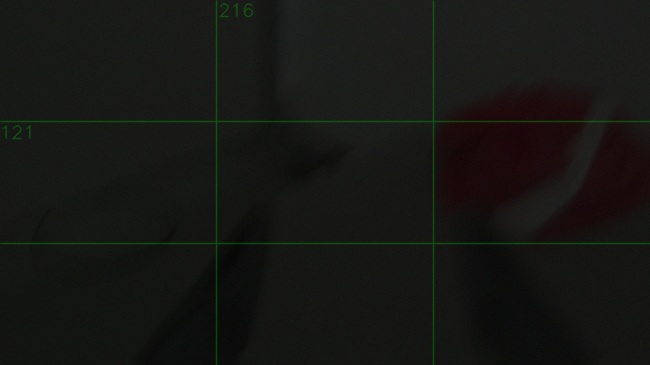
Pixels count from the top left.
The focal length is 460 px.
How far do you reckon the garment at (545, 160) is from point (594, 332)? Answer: around 12.1 centimetres
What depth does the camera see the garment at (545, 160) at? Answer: around 31.5 centimetres
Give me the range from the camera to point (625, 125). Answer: around 37.5 centimetres
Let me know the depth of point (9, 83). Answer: around 73.0 centimetres
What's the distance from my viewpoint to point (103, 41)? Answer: around 80.7 centimetres
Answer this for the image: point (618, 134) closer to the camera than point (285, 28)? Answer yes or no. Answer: yes
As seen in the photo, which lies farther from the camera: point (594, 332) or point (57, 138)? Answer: point (57, 138)
